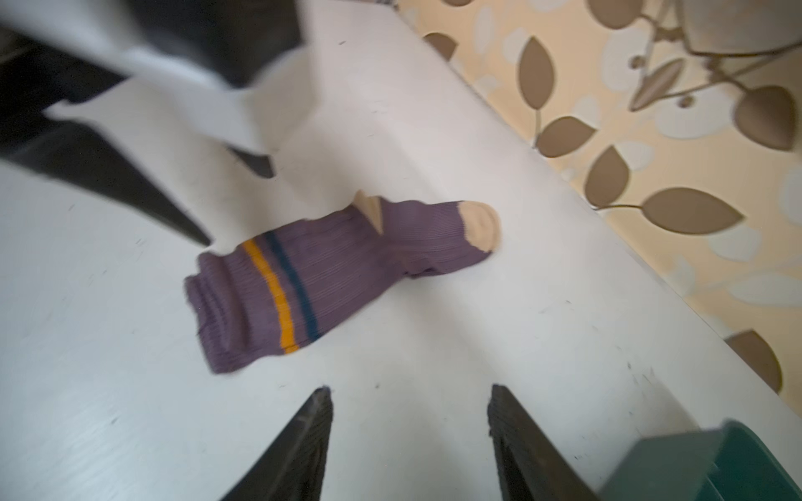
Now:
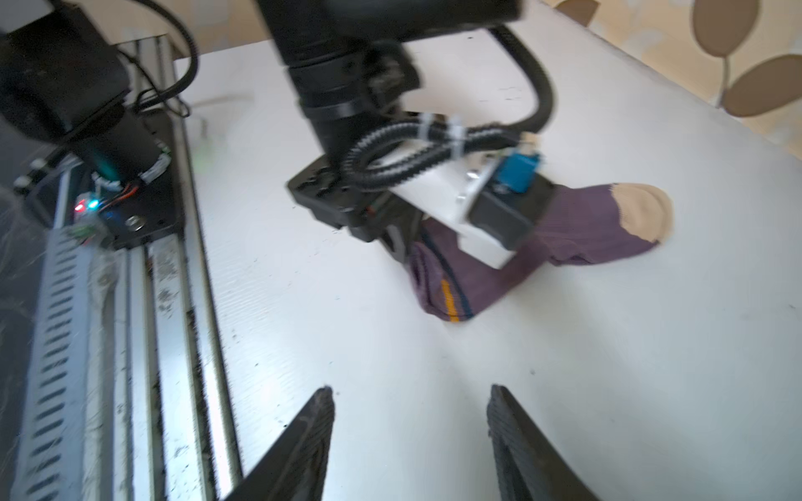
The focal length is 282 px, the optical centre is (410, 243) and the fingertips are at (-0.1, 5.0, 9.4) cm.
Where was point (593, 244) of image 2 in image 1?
[443, 256]
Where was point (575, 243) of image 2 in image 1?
[428, 256]
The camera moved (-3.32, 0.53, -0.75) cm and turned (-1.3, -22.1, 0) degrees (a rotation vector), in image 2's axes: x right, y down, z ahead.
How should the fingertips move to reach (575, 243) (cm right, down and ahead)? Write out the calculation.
In image 1: (428, 256)
Lens distortion: small
With the camera's turn undone = (428, 256) rotated by (1.3, 22.1, 0) degrees = (546, 251)
Disparity in x = 546 − 575 = -29 px
Pixels from centre = 546 − 410 = 136 px
Depth = (focal length × move right − pixels from centre × move ahead) ÷ disparity = (282 × (-3.32) − 136 × (-0.75)) ÷ (-29) = (-936.24 − (-102)) ÷ (-29) = -834.24 ÷ (-29) = 28.8 cm
Right of the camera = (x − centre x) × depth ÷ focal length = (575 − 410) × 28.8 ÷ 282 = 16.9 cm
Down from the camera = (y − centre y) × depth ÷ focal length = (243 − 243) × 28.8 ÷ 282 = 0.0 cm
Offset = (right, down, depth) − fingertips = (16.9, 0.0, 28.8) − (-0.1, 5.0, 9.4) = (17.0, -5.0, 19.4) cm
Between the fingers? no
